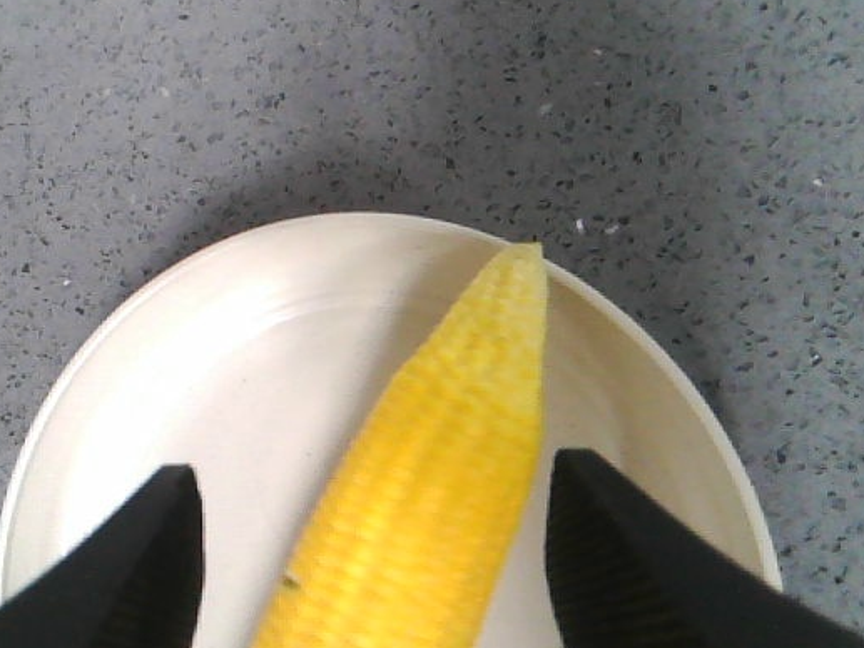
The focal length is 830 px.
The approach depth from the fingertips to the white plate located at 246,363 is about 10.4 centimetres.
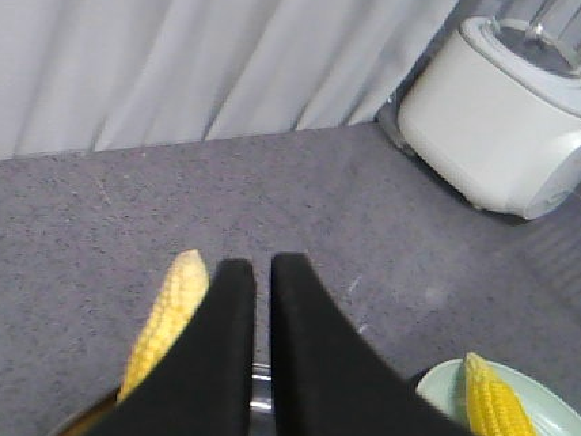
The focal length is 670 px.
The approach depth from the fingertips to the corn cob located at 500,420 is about 27.4 centimetres.
